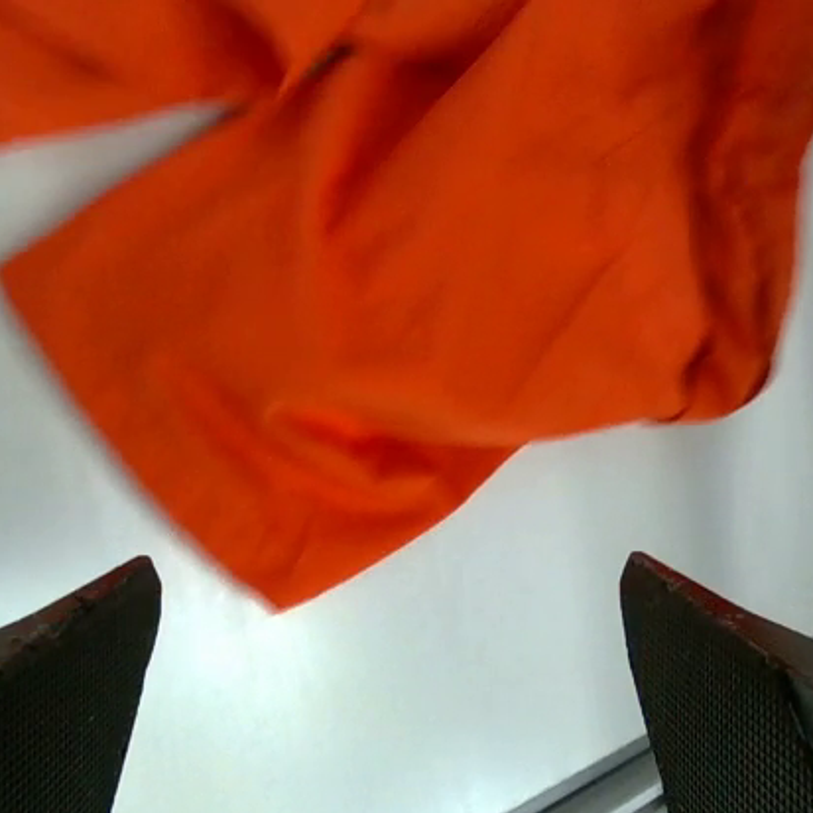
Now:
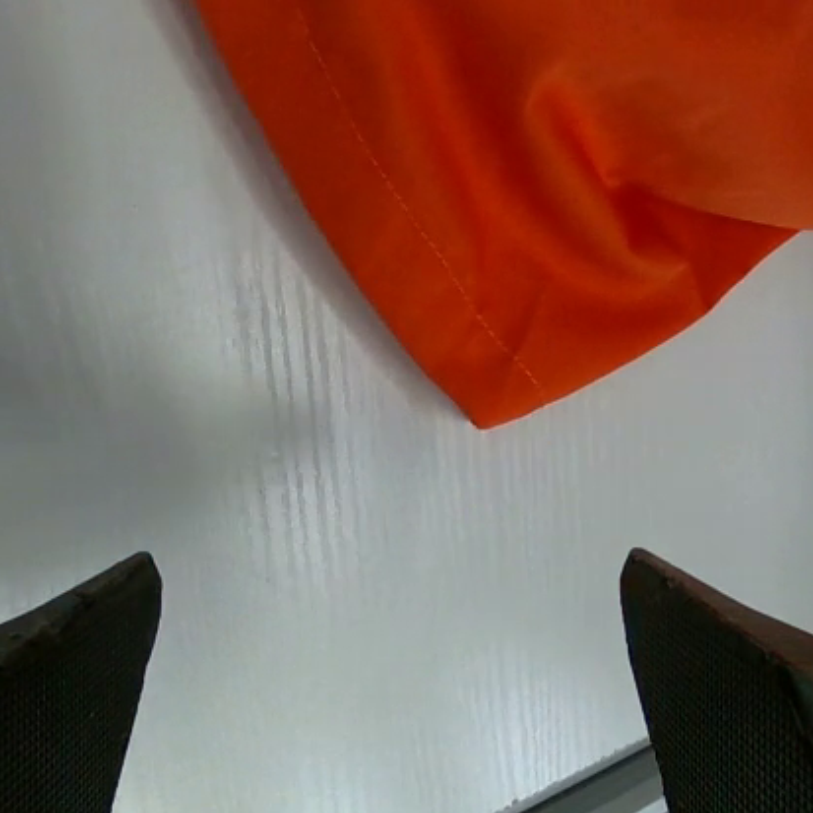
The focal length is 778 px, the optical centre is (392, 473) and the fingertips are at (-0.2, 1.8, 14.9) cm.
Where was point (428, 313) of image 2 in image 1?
[231, 536]
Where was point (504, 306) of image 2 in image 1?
[288, 526]
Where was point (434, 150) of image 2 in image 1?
[219, 441]
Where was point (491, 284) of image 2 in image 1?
[275, 514]
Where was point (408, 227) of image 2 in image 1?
[206, 489]
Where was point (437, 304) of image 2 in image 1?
[237, 529]
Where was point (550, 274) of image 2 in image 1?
[319, 503]
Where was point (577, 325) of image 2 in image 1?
[347, 533]
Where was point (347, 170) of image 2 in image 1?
[162, 459]
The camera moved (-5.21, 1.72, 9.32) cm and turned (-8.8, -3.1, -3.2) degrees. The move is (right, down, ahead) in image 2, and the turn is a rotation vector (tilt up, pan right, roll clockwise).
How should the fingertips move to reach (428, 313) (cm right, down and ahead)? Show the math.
Same point in image 1: (231, 536)
Lens distortion: small
With the camera's turn undone = (231, 536) rotated by (8.8, 3.1, 3.2) degrees = (275, 408)
Parallax in x = 275 - 428 = -153 px
Pixels from centre = 275 - 392 = -117 px
Depth = (focal length × move right - pixels from centre × move ahead) / parallax = (778 × (-5.21) - (-117) × 9.32) / (-153) = (-4053.38 - (-1090.44)) / (-153) = -2962.94 / (-153) = 19.4 cm
Right of the camera = (x - centre x) × depth / focal length = (428 - 392) × 19.4 / 778 = 0.9 cm
Down from the camera = (y - centre y) × depth / focal length = (313 - 473) × 19.4 / 778 = -4.0 cm
Offset = (right, down, depth) - fingertips = (0.9, -4.0, 19.4) - (-0.2, 1.8, 14.9) = (1.1, -5.8, 4.5) cm
If I closed now, would that point be between the fingertips? no
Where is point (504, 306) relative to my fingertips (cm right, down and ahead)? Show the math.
Same point in image 1: (288, 526)
Lens distortion: small
With the camera's turn undone = (288, 526) rotated by (8.8, 3.1, 3.2) degrees = (331, 402)
Parallax in x = 331 - 504 = -173 px
Pixels from centre = 331 - 392 = -61 px
Depth = (focal length × move right - pixels from centre × move ahead) / parallax = (778 × (-5.21) - (-61) × 9.32) / (-173) = (-4053.38 - (-568.52)) / (-173) = -3484.86 / (-173) = 20.1 cm
Right of the camera = (x - centre x) × depth / focal length = (504 - 392) × 20.1 / 778 = 2.9 cm
Down from the camera = (y - centre y) × depth / focal length = (306 - 473) × 20.1 / 778 = -4.3 cm
Offset = (right, down, depth) - fingertips = (2.9, -4.3, 20.1) - (-0.2, 1.8, 14.9) = (3.1, -6.1, 5.2) cm
If I closed now, would that point be between the fingertips? no
